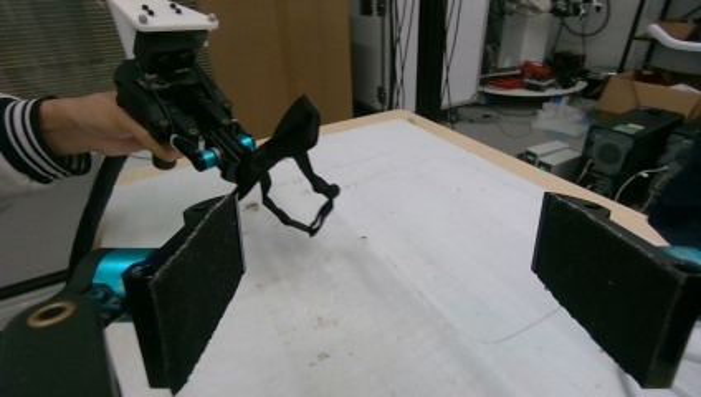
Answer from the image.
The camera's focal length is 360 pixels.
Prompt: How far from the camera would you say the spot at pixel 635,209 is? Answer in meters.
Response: I'd estimate 1.473 m.

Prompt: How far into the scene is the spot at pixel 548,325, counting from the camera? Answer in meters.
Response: Around 0.280 m.

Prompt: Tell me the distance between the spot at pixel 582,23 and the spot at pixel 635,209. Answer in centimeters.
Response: approx 214.4 cm

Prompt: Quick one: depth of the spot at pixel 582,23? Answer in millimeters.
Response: Looks like 2885 mm.

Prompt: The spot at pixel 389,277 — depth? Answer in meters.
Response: About 0.334 m.

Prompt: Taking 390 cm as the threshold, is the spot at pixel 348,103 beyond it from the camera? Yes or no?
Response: no

